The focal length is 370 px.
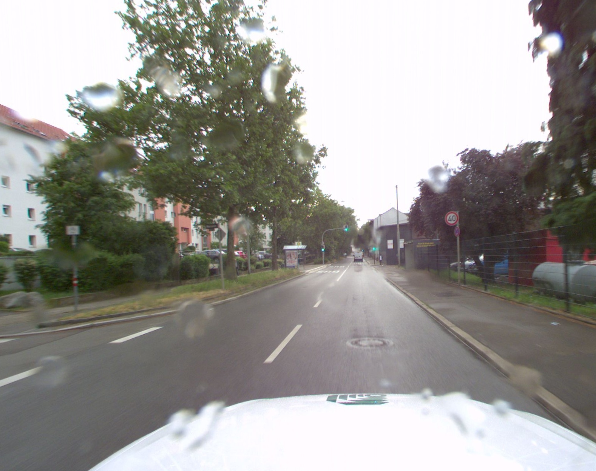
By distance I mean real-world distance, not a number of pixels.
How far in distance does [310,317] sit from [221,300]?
4.72m

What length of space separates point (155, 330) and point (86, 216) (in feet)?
62.7

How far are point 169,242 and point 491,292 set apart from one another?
2082cm

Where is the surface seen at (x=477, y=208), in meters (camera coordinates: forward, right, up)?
(15.47, 8.08, 1.21)

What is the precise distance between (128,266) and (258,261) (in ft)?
96.5

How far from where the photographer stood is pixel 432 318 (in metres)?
8.27

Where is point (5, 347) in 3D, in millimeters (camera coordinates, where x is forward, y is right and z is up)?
(8250, -5788, -2256)

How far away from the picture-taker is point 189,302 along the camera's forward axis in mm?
12380

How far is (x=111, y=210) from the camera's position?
22510mm

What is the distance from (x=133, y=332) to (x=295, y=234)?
204 feet

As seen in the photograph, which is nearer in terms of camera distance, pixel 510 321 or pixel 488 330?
pixel 488 330

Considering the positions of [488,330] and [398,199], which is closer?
[488,330]

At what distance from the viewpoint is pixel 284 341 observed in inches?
270

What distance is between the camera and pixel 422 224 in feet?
62.9

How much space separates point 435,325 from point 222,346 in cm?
436

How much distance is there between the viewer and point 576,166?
7506 millimetres

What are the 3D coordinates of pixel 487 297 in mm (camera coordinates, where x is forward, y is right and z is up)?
(10363, 5817, -1867)

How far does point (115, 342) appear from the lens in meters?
7.48

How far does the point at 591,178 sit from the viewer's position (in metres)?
7.12

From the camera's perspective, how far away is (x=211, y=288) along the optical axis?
1586cm

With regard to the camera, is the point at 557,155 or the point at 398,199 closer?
the point at 557,155

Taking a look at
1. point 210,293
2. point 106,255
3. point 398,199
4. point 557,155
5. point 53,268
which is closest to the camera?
point 557,155

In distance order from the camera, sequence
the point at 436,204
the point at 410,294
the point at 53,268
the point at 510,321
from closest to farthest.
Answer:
1. the point at 510,321
2. the point at 410,294
3. the point at 436,204
4. the point at 53,268
